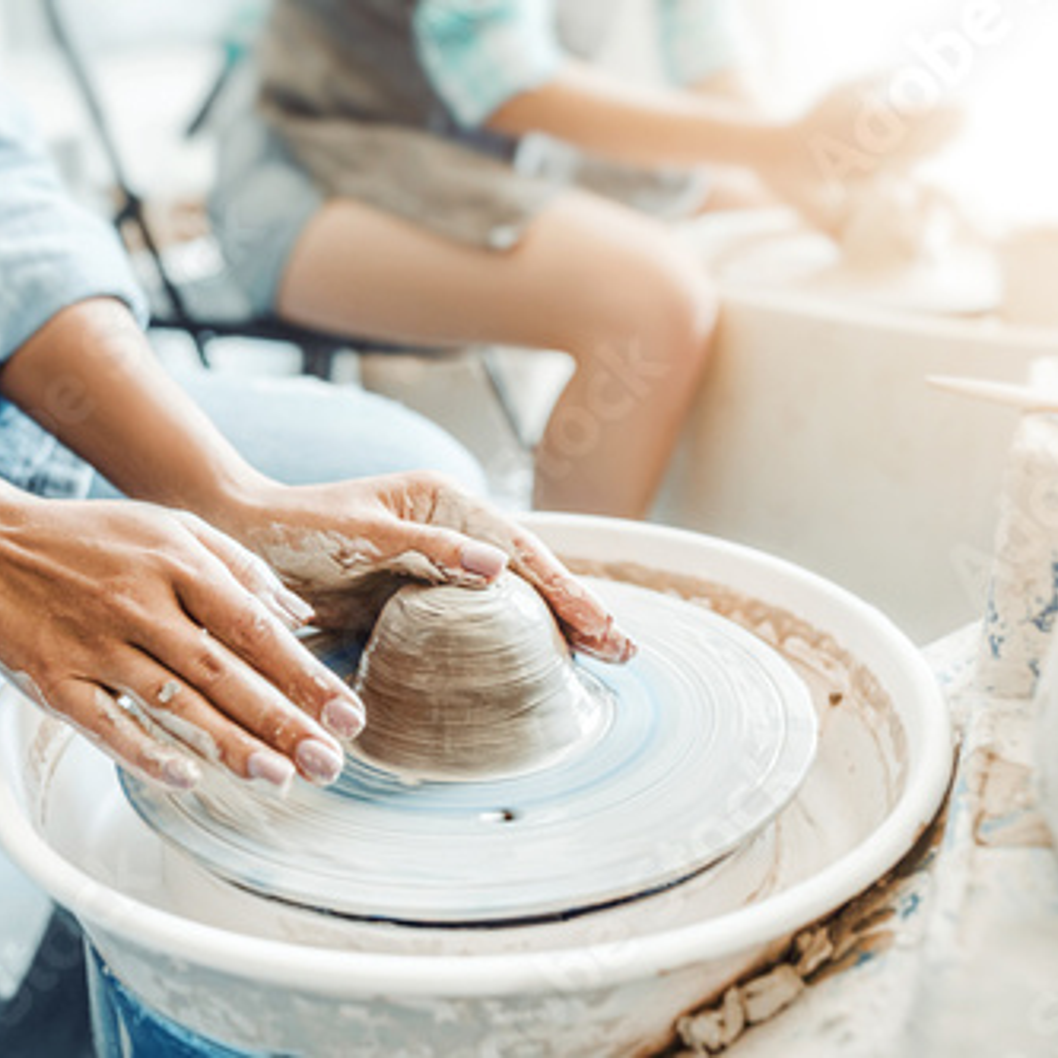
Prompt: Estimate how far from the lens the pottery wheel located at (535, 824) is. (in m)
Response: 0.777 m

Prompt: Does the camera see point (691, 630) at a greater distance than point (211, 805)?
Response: yes

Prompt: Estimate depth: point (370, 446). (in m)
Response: 1.089 m

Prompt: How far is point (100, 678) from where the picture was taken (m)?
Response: 0.760 m

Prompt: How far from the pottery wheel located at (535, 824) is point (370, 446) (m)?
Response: 0.374 m

